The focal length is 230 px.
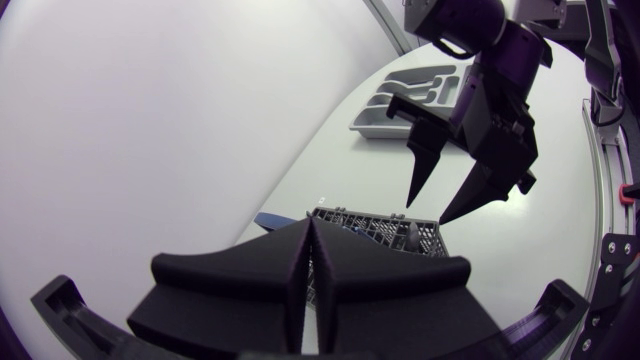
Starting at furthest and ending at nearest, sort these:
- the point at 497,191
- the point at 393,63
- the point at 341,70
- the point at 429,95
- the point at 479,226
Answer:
the point at 341,70 > the point at 393,63 > the point at 429,95 > the point at 479,226 > the point at 497,191

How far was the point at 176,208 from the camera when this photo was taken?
2.039 ft

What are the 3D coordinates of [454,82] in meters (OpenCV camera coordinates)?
(0.380, -0.213, 0.485)

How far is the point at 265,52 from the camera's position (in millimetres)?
764

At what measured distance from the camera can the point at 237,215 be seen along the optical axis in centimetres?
74.0

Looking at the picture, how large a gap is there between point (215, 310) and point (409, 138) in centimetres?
17.4

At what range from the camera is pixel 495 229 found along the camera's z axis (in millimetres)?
247

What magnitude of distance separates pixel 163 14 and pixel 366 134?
79.3cm

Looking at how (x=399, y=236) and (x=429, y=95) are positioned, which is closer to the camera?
(x=399, y=236)

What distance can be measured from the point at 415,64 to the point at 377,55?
1.363 feet

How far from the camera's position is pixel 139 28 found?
1.612 ft

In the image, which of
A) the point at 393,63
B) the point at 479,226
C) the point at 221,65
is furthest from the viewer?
the point at 393,63

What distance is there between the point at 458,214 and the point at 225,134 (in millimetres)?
690

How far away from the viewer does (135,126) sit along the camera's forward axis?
53.6 cm

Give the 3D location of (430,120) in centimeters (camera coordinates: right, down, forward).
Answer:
(9.7, -3.5, 16.3)

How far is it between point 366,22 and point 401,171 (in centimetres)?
99.1

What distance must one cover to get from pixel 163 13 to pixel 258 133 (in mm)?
579

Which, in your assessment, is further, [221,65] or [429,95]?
[221,65]

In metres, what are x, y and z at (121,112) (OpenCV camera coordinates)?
(-0.579, -0.155, 0.503)

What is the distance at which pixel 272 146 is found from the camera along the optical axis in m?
0.81

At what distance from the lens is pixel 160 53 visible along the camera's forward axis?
0.55 metres

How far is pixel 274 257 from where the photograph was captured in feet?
0.18

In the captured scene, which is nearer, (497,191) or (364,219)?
(497,191)
